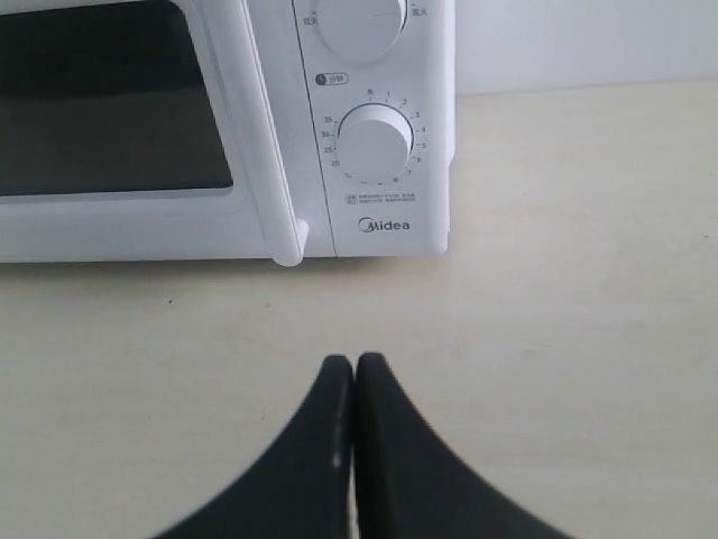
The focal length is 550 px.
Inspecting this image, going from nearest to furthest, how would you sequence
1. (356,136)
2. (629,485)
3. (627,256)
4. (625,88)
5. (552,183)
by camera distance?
(629,485) < (356,136) < (627,256) < (552,183) < (625,88)

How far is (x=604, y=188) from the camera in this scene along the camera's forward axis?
475 mm

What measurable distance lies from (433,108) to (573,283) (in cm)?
16.0

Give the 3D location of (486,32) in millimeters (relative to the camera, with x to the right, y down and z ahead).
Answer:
(148, -245, 636)

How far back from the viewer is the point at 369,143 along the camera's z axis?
32.8cm

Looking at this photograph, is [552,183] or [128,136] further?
[552,183]

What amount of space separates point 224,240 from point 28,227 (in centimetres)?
14.9

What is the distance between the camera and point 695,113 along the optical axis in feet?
1.855

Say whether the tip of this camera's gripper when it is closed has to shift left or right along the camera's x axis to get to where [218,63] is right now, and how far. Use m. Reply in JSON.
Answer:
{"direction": "left", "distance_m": 0.071}

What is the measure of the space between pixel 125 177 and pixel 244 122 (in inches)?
5.27

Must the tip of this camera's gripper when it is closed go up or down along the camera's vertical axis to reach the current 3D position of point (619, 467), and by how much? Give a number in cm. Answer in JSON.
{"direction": "down", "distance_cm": 7.6}

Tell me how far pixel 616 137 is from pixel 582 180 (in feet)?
0.301

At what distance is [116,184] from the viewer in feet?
1.286

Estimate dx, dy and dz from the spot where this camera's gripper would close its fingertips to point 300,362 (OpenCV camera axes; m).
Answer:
(-0.036, 0.042, 0.233)

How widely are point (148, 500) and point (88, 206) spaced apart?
211 millimetres

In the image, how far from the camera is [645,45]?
619mm

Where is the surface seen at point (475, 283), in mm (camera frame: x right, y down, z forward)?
(84, 26, 395)

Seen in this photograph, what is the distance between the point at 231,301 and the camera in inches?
16.16

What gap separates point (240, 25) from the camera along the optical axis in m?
0.271

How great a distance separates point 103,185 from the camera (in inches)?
15.53

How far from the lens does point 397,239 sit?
386 millimetres

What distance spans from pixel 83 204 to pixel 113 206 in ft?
0.079

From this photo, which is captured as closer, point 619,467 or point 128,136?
point 619,467

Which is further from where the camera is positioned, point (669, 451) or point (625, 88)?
point (625, 88)

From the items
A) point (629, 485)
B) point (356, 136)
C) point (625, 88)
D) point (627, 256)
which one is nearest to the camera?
point (629, 485)

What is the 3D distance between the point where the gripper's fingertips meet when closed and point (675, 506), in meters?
0.216

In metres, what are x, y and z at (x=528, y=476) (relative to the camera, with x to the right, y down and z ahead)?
(0.084, 0.113, 0.274)
